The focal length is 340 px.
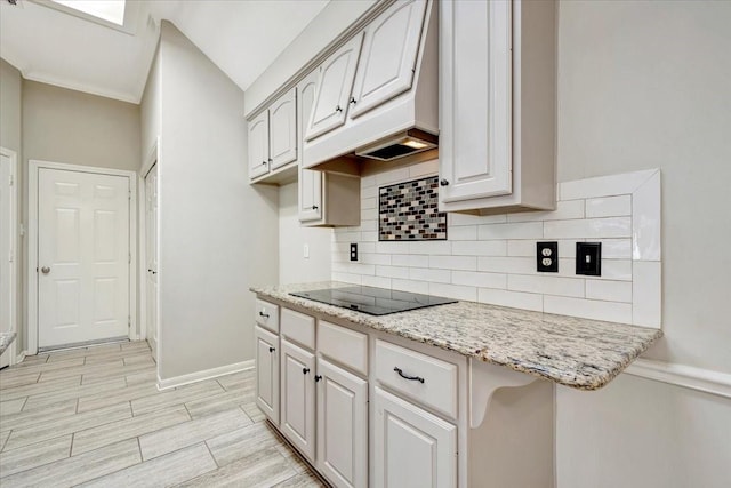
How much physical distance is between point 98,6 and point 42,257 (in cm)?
267

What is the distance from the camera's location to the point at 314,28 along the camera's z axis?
7.42 feet

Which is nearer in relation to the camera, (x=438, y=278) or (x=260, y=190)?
(x=438, y=278)

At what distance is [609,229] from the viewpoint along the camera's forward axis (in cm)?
121

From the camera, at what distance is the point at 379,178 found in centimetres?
216

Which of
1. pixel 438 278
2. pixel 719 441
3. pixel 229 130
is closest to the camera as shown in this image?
pixel 719 441

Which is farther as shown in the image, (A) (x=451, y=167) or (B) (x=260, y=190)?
(B) (x=260, y=190)

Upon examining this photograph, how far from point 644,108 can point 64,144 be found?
16.8 ft

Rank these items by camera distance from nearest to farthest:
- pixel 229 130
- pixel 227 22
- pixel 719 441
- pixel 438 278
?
pixel 719 441 < pixel 438 278 < pixel 227 22 < pixel 229 130

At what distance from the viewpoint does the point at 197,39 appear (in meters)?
2.92

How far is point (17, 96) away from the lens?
344cm

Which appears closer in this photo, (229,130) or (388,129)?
(388,129)

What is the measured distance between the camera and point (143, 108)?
405cm

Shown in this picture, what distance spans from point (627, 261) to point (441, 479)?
954 millimetres

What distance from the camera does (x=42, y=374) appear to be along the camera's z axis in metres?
3.13

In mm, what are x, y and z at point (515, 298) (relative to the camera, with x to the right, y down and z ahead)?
(648, 236, 1459)

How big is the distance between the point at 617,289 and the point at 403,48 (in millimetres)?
1286

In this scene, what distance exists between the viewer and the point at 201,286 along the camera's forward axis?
300 cm

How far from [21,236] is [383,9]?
4273mm

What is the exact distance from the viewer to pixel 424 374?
1095 millimetres

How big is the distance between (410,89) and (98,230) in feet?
14.1

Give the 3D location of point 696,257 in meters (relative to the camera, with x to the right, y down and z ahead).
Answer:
(1.02, 0.04, 1.05)

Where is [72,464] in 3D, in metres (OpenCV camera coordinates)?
(-1.60, 1.21, 1.85)
